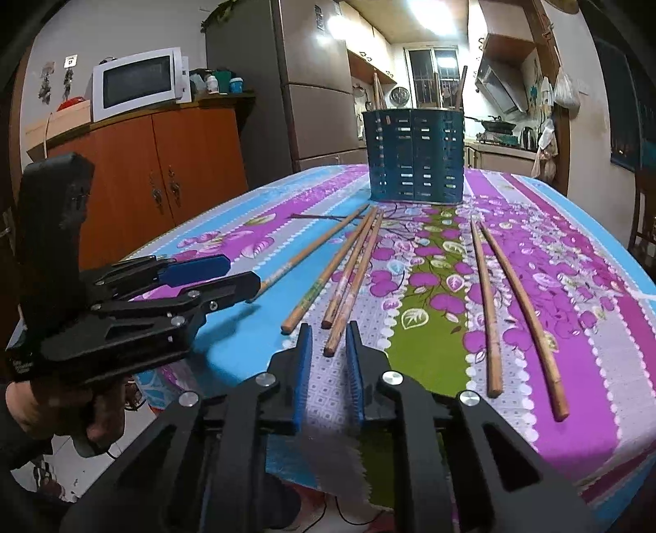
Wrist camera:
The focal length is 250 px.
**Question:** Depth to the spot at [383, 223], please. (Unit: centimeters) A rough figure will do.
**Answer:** That's 29 cm.

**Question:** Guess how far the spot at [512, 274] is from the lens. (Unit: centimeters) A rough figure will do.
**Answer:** Depth: 16 cm.

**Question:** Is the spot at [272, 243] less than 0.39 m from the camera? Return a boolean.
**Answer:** true

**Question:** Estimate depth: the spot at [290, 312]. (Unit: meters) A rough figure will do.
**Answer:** Close to 0.17 m.

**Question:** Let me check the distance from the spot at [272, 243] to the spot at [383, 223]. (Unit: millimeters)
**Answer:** Roughly 130 mm in a straight line.

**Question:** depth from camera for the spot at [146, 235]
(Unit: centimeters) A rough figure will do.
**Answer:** It's roughly 70 cm from the lens.

